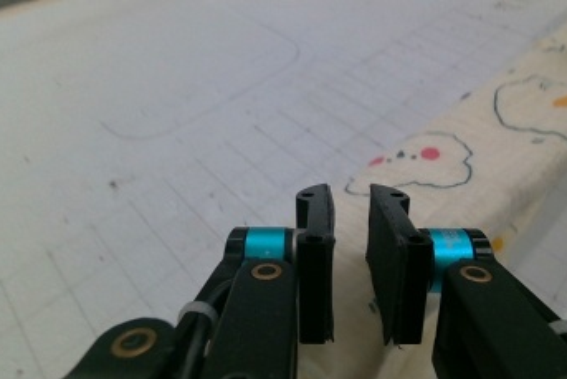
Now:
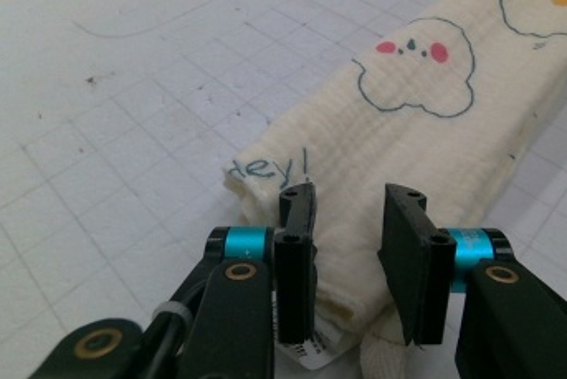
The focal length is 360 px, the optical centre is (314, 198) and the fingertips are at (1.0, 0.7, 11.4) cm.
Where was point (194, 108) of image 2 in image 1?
[205, 216]
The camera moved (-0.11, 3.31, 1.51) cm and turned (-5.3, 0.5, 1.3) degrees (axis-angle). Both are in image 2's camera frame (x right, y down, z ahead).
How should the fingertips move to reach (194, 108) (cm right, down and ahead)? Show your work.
Same point in image 1: (205, 216)
Lens distortion: small
Corrected for the turn = (205, 216) rotated by (5.3, -0.5, -1.3) degrees = (202, 185)
Disparity in y = 185 − 108 = 77 px
Pixels from centre = 185 − 198 = -13 px
Depth = (focal length × move down − pixels from centre × move ahead) ÷ disparity = (360 × 3.31 − (-13) × 1.51) ÷ 77 = (1191.6 − (-19.63)) ÷ 77 = 1211.23 ÷ 77 = 15.7 cm
Right of the camera = (x − centre x) × depth ÷ focal length = (194 − 314) × 15.7 ÷ 360 = -5.2 cm
Down from the camera = (y − centre y) × depth ÷ focal length = (108 − 198) × 15.7 ÷ 360 = -3.9 cm
Offset = (right, down, depth) − fingertips = (-5.2, -3.9, 15.7) − (1.0, 0.7, 11.4) = (-6.2, -4.6, 4.3) cm
Between the fingers? no
